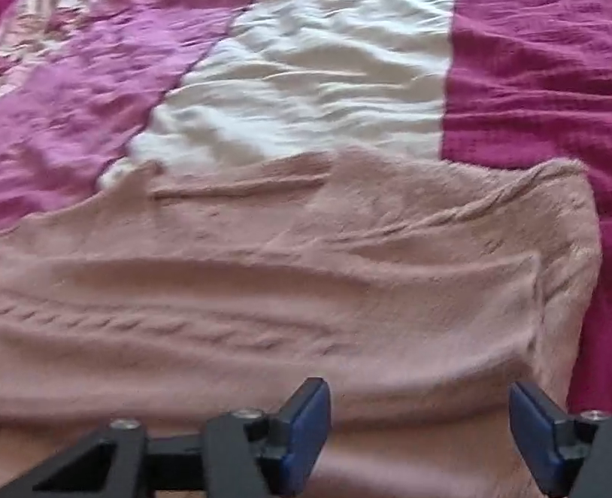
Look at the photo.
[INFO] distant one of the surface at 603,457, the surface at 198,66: the surface at 198,66
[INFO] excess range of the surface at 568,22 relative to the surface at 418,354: 8.6 in
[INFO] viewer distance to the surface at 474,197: 11.4 in
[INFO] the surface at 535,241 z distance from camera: 9.6 in
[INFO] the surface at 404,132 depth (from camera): 14.5 in
